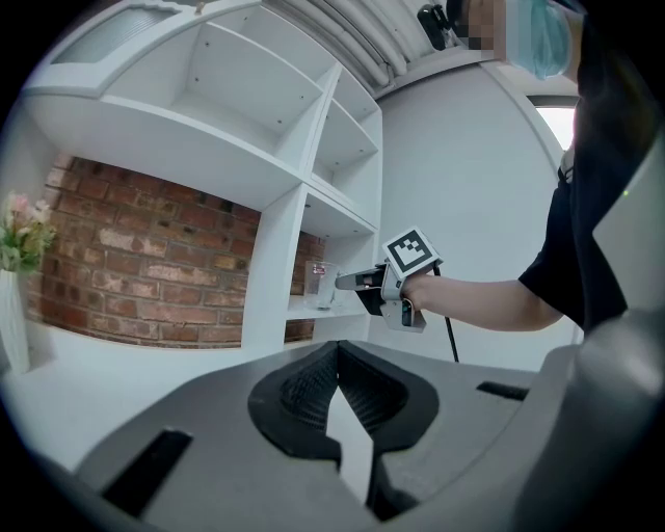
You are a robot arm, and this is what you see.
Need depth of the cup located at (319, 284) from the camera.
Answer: That's 317 mm.
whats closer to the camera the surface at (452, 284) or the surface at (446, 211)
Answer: The surface at (452, 284) is in front.
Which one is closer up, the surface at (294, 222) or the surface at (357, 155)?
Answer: Pretty sure it's the surface at (294, 222).
